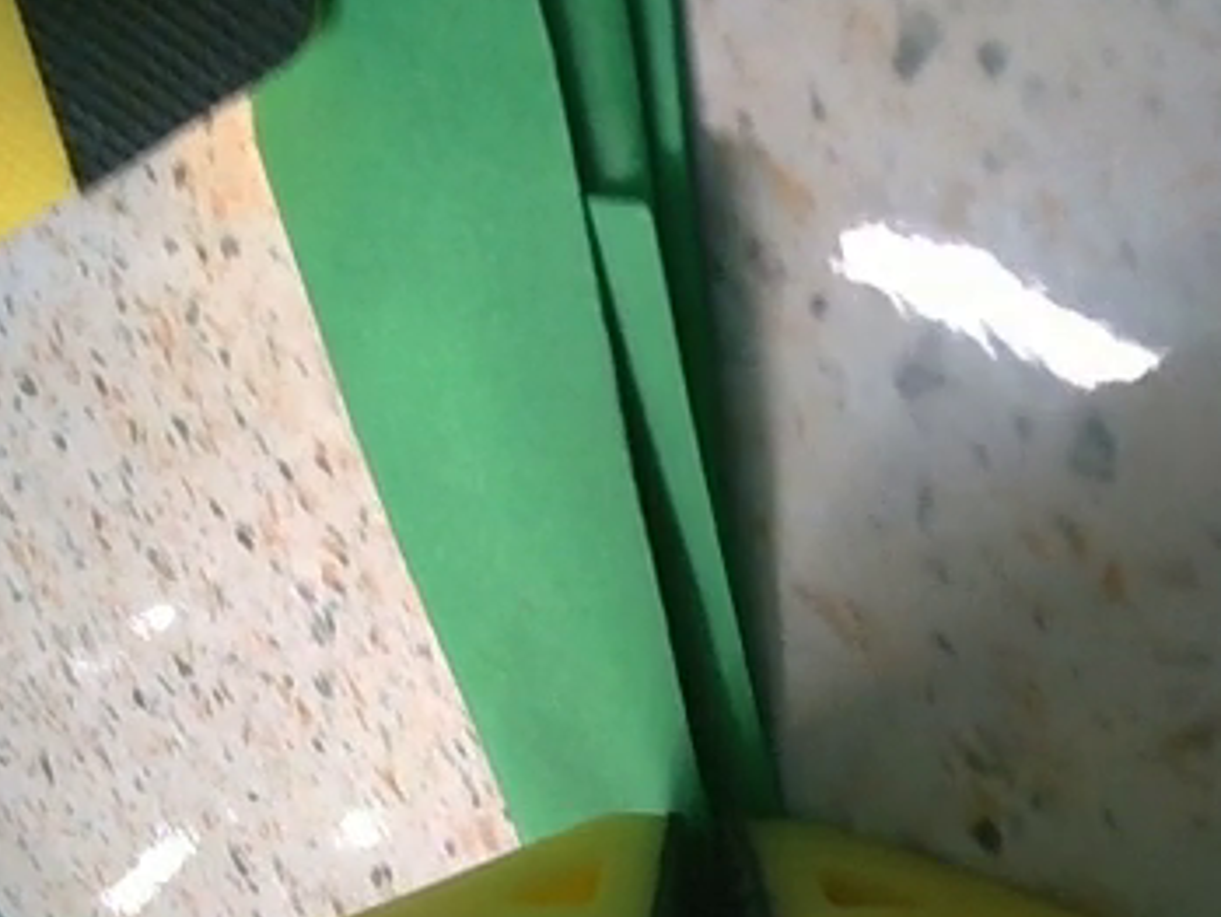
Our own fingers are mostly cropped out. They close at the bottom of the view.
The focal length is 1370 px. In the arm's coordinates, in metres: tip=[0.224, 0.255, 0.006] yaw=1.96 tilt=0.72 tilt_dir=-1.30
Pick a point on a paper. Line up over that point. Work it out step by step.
Paper: at (442, 257)
Going straight down, the gripper lands at: (711, 883)
Error right in the image: about -0.021 m
Error up in the image: about 0.041 m
Image right, in the arm's axes = (cos(yaw), sin(yaw)) = (cos(1.96), sin(1.96)) = (-0.379, 0.925)
Image up, in the arm's axes = (-sin(yaw), cos(yaw)) = (-0.925, -0.379)
Move = error right * image right + error up * image up = -0.021 * (-0.379, 0.925) + 0.041 * (-0.925, -0.379) = (-0.030, -0.035) m
Target = tip + move = (0.224, 0.255) + (-0.030, -0.035) = (0.194, 0.220) m
Distance to move = sqrt((-0.030)^2 + (-0.035)^2) = 0.046 m
Lined up before the move (within 0.02 m)? 0.046 >= 0.02, so no
